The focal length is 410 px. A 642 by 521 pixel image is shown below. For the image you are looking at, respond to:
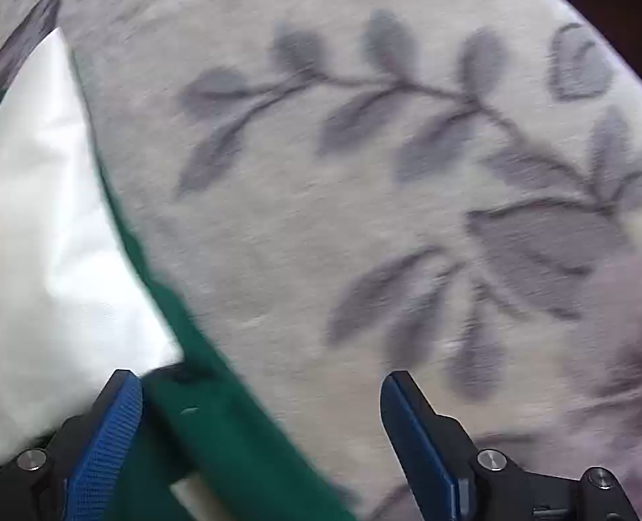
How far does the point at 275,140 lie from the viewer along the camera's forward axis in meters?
0.221

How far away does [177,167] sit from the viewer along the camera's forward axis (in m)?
0.232

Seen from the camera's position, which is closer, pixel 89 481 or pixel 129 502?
pixel 89 481

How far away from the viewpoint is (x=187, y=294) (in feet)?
0.754

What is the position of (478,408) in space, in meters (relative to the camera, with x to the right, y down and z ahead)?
(0.082, 0.074, 0.191)

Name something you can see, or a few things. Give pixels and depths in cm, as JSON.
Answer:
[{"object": "flowered cover", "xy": [431, 151], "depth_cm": 20.4}]

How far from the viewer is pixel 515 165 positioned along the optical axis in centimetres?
19.5

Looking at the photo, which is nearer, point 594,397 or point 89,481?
point 89,481

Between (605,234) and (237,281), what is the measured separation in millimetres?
204

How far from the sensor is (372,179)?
209 millimetres

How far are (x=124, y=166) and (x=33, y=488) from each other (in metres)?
0.226

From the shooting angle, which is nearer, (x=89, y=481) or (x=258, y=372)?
(x=89, y=481)

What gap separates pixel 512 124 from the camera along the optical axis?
196mm

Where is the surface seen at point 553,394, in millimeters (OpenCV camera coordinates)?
(124, 68, 183)

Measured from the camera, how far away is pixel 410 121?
0.206 meters

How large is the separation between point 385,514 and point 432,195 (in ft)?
0.572

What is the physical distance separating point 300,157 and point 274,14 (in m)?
0.100

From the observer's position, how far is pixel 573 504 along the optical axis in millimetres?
65
